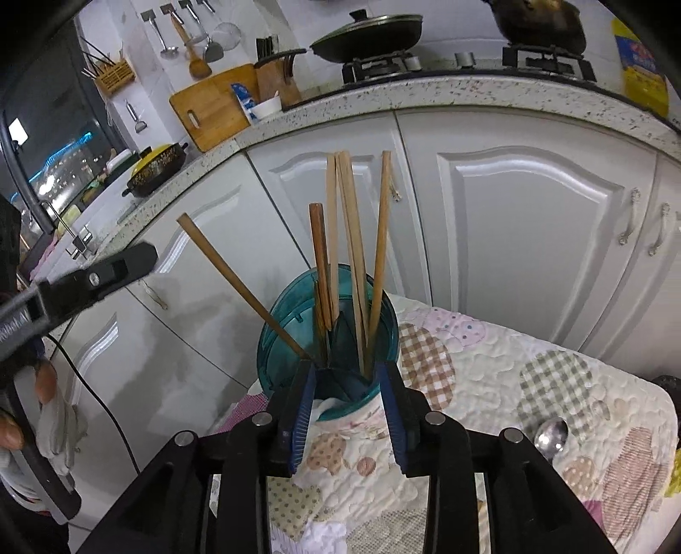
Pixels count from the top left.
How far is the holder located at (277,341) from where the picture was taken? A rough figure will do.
The holder located at (277,341) lies at roughly 9 in from the camera.
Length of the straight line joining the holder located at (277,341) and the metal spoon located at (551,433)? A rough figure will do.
The 3D distance between the holder located at (277,341) and the metal spoon located at (551,433) comes to 11 in.
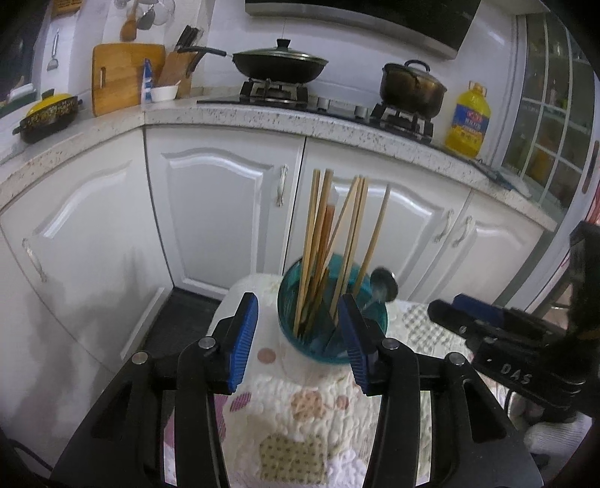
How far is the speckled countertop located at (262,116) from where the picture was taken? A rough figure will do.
The speckled countertop located at (262,116) lies at roughly 17 in from the camera.
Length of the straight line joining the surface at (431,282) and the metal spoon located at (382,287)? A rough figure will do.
The 3D distance between the surface at (431,282) and the metal spoon located at (382,287) comes to 23 in.
